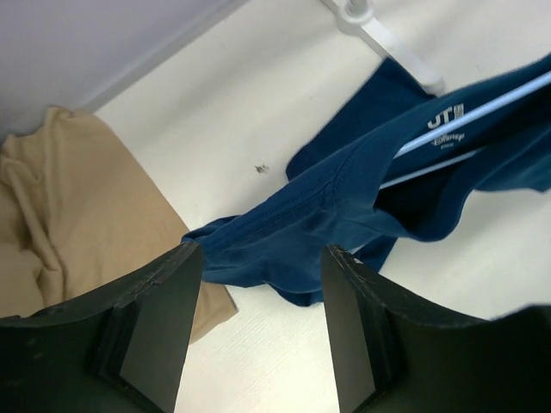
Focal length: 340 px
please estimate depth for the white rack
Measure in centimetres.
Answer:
53.2
